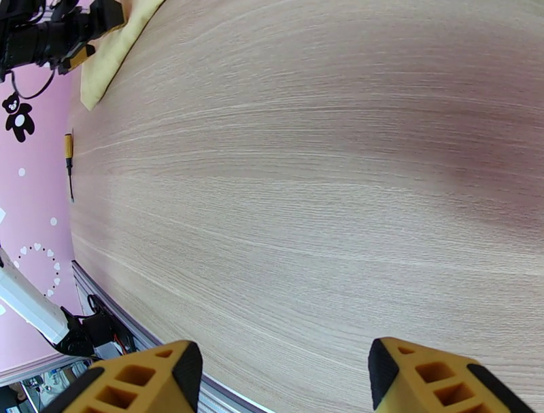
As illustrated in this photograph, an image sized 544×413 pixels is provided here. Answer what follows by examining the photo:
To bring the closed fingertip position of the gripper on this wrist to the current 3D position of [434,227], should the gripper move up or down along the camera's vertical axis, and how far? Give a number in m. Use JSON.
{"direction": "up", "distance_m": 0.041}

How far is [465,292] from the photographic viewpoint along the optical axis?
0.447 ft

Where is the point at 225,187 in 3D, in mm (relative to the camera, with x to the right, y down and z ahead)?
(-46, -21, 228)

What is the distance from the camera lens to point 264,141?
20.0cm

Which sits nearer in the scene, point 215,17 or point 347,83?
point 347,83

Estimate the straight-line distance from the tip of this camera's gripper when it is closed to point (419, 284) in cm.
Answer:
10.2

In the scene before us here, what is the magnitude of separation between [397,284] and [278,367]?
0.444ft

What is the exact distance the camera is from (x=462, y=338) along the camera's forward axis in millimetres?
139

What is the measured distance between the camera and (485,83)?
11.2 cm

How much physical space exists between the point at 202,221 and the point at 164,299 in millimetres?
139

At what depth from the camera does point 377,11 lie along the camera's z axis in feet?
0.450

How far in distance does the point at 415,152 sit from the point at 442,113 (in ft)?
0.093

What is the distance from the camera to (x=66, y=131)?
53.0 cm

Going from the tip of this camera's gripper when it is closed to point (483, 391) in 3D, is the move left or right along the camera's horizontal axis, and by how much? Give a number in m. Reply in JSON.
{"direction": "right", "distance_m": 0.049}

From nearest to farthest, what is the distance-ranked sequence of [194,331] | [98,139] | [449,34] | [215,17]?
1. [449,34]
2. [215,17]
3. [194,331]
4. [98,139]

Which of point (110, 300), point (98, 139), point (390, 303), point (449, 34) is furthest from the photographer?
point (110, 300)

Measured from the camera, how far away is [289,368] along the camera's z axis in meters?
0.221

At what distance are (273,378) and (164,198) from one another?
0.209 metres

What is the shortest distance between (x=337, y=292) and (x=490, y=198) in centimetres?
11.6

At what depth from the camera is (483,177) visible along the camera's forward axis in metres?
0.124

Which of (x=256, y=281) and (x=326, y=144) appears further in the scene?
(x=256, y=281)

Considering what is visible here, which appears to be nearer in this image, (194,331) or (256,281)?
(256,281)

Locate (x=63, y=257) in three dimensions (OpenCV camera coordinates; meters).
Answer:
(-0.624, 0.124, 0.617)

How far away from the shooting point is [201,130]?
0.236m

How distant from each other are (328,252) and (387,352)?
10.9cm

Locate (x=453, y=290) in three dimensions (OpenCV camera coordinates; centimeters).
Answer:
(10.0, 4.5, 14.1)

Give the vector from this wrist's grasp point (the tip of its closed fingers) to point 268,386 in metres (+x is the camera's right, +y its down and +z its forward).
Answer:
(-0.016, 0.118, 0.150)
